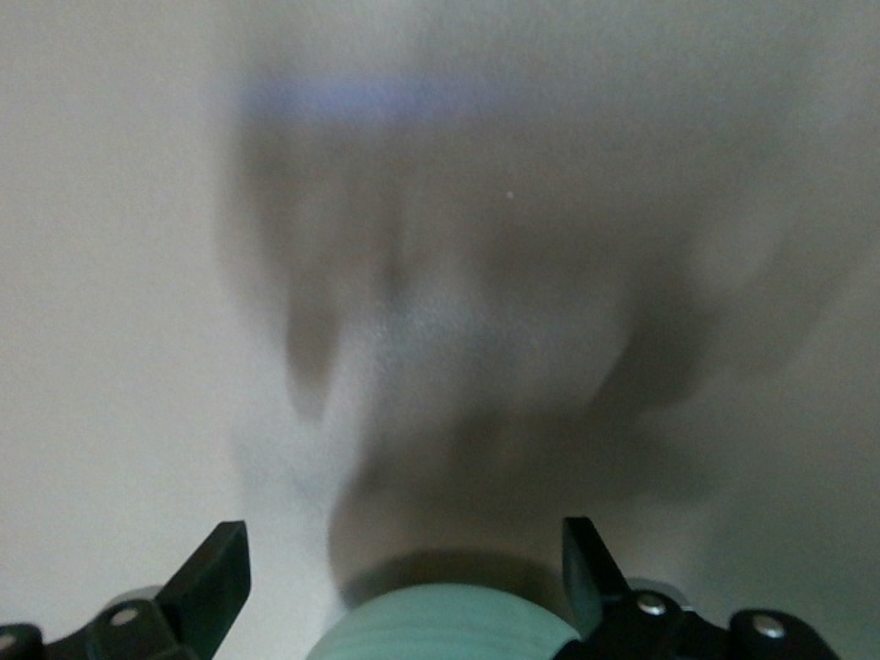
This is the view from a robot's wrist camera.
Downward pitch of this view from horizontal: 59 deg
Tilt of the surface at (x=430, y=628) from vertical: 17 deg
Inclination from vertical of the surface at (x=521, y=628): 22 deg
